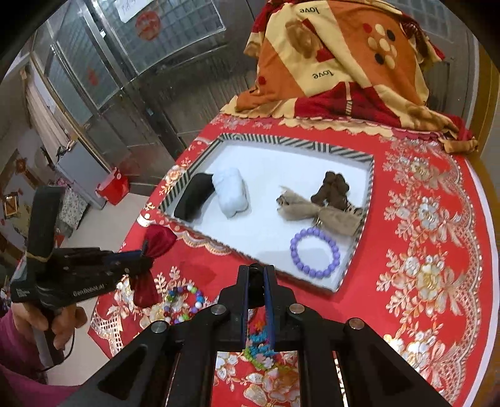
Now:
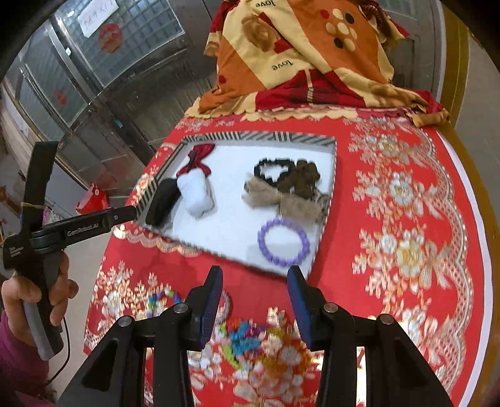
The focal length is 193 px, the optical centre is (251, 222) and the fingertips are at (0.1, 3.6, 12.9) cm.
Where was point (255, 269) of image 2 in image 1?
[287, 276]
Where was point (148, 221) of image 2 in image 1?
[177, 213]
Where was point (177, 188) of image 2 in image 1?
[211, 184]
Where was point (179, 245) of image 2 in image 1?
[209, 242]
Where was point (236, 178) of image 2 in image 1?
[272, 182]
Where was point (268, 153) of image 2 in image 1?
[304, 161]
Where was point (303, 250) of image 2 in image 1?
[333, 263]
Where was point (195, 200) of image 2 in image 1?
[230, 199]
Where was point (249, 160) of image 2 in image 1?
[285, 166]
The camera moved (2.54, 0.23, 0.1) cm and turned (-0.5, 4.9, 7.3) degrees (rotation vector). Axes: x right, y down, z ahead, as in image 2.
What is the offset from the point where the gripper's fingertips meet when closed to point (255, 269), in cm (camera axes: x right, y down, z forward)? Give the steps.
Match in image 1: (287, 276)
Lens distortion: too large to triangulate
Depth ≈ 23.6 cm
Right of the camera ≈ 0.5 cm
Down from the camera ≈ 5.9 cm
Offset = (right, down, depth) - fingertips = (0.5, 5.9, 23.6) - (0.1, 3.6, 12.9) = (0.4, 2.3, 10.7) cm
Would the fingertips close on that exact spot? no
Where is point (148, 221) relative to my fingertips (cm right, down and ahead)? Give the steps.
Match in image 1: (177, 213)
Lens distortion: too large to triangulate
Depth ≈ 30.8 cm
Right of the camera ≈ -18.4 cm
Down from the camera ≈ -0.2 cm
Offset = (right, down, depth) - fingertips = (-18.4, -0.2, 30.8) - (0.1, 3.6, 12.9) = (-18.5, -3.8, 17.9) cm
Would the fingertips close on that exact spot? no
